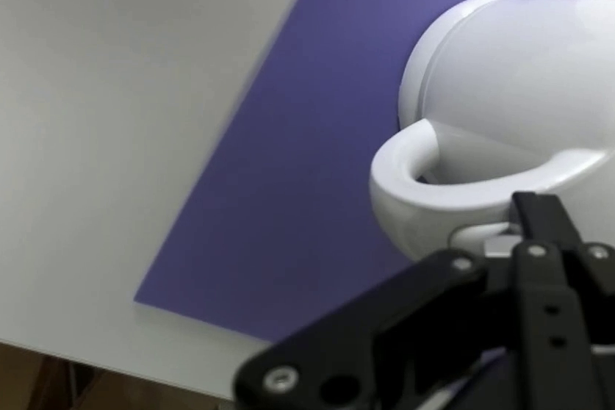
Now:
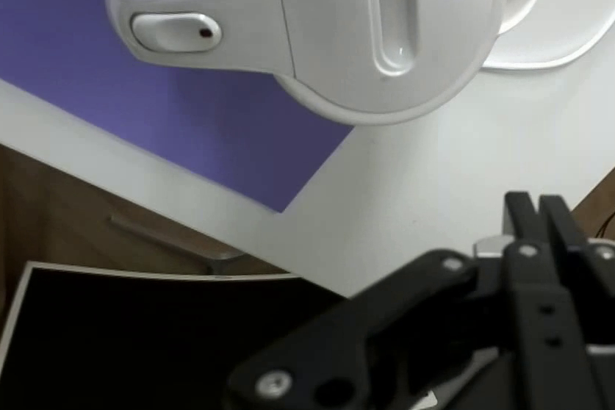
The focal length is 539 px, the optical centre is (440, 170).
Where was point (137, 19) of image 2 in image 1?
[459, 233]
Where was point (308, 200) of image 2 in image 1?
hidden
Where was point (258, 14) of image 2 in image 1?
[604, 208]
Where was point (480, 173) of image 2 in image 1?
out of view
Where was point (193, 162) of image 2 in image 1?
hidden
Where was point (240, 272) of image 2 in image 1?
out of view
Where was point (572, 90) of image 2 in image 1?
out of view
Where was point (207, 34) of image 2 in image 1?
hidden
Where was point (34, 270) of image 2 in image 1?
out of view
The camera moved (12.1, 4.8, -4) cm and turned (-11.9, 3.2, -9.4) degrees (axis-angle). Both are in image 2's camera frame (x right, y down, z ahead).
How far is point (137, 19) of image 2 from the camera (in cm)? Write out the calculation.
Same point in image 1: (459, 233)
Lens distortion: small
Corrected for the turn = (459, 233) rotated by (11.9, -3.2, 9.4) degrees = (428, 121)
Shift in x = 428 - 137 = 291 px
Pixels from centre = 428 - 440 = -12 px
Depth = (focal length * move right - pixels from centre * move ahead) / shift = (539 * 12.1 - (-12) * (-4)) / 291 = (6521.9 - 48) / 291 = 6473.9 / 291 = 22.2 cm
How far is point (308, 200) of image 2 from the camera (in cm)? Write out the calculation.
Same point in image 1: hidden, so can't triangulate
Depth by eye ~ 48.8 cm
